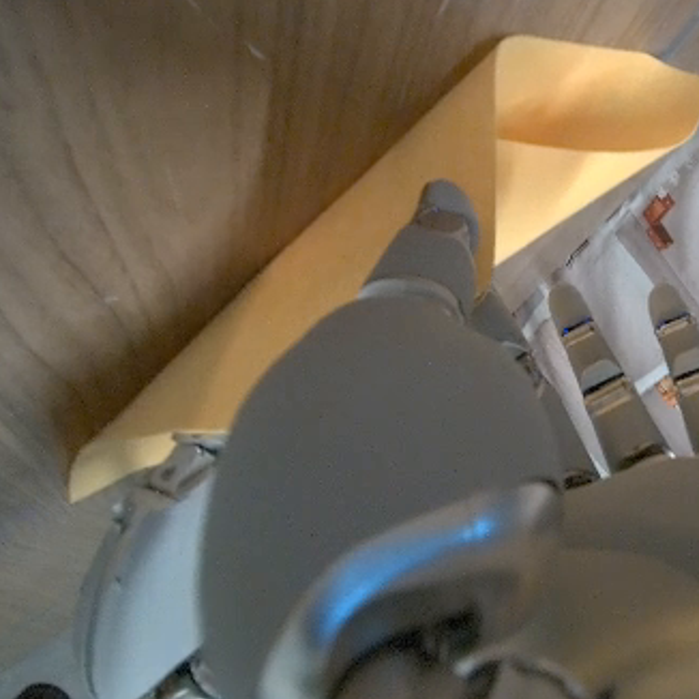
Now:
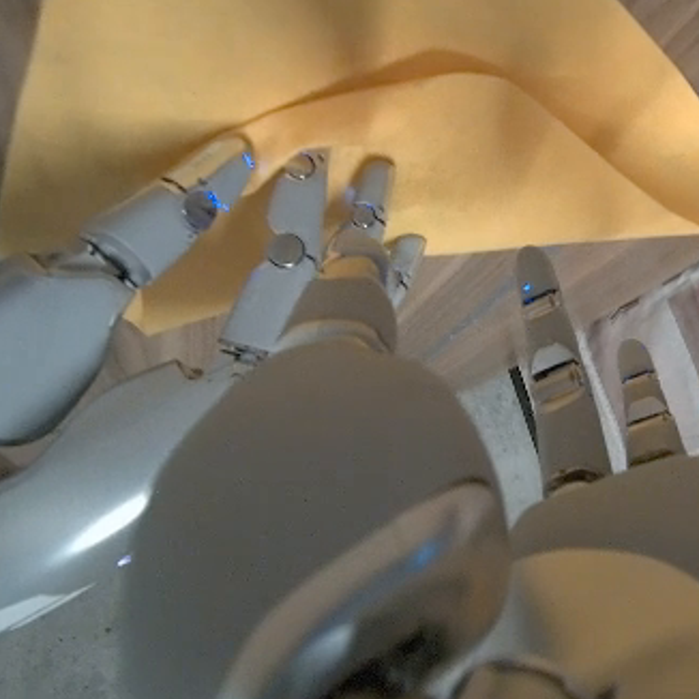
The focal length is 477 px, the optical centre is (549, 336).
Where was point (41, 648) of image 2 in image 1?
out of view
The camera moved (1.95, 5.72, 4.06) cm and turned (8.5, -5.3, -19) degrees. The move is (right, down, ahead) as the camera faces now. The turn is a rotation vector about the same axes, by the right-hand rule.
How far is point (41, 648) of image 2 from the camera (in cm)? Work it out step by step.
Match in image 1: out of view, so can't triangulate
Estimated depth ≈ 57.4 cm
